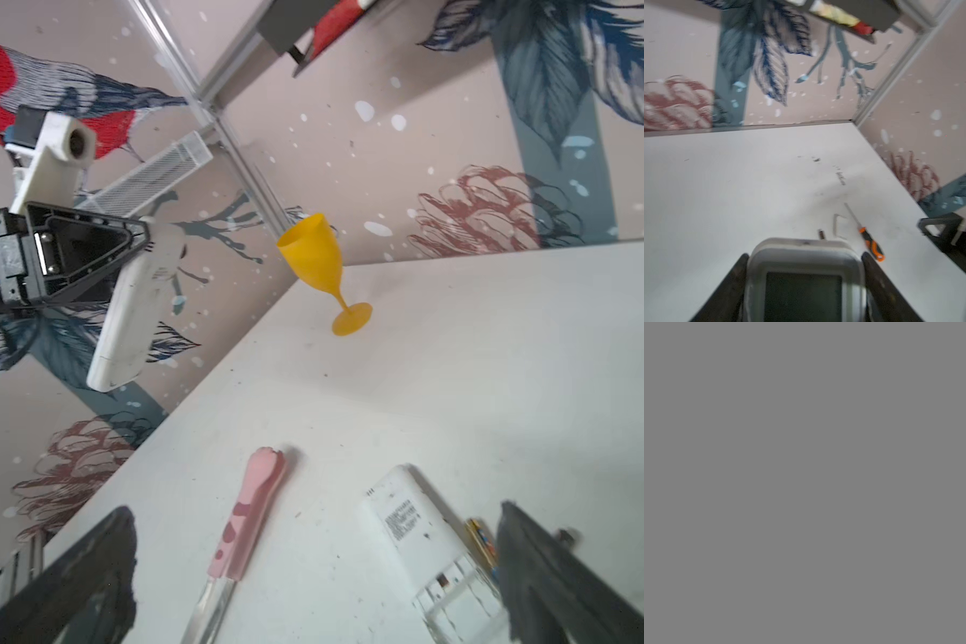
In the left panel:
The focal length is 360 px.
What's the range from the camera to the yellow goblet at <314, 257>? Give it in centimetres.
Depth: 50.6 cm.

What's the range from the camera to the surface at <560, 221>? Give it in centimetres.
Depth: 47.8 cm.

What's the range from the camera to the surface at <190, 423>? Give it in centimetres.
Depth: 64.2 cm.

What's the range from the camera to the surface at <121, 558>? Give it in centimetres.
Depth: 8.7 cm.

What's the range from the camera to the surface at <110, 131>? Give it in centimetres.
Depth: 67.7 cm.

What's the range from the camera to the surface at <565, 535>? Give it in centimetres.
Depth: 24.3 cm.

